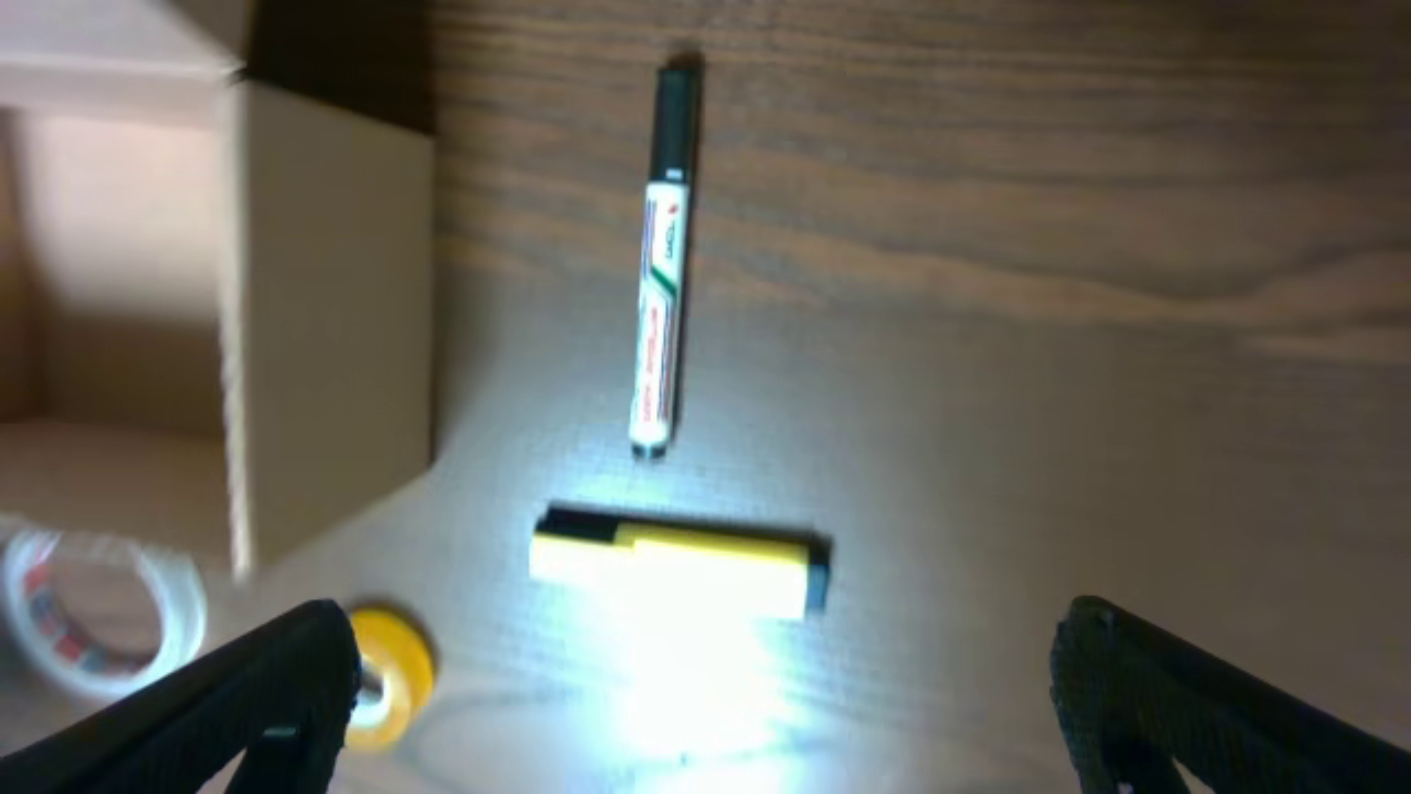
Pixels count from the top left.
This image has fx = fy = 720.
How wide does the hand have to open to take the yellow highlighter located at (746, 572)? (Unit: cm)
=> Around 3.2 centimeters across.
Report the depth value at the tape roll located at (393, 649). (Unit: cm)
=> 30.9 centimeters, roughly.
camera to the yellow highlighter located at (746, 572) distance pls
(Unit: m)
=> Close to 0.271 meters.
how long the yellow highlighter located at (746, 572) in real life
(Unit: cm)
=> It measures roughly 11.6 centimeters.
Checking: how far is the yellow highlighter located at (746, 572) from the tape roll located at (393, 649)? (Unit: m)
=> Best guess: 0.161 meters.
